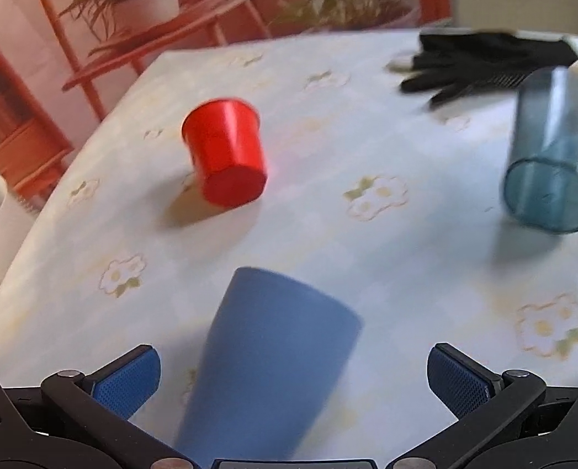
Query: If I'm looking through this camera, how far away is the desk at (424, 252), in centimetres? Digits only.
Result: 25.0
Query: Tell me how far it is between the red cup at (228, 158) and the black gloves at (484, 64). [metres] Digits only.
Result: 0.252
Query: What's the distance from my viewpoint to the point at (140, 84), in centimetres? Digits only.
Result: 53.3
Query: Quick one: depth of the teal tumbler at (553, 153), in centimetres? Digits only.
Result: 19.2
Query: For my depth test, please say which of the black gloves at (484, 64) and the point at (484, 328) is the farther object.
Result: black gloves at (484, 64)
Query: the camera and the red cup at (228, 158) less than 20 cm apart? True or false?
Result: False.
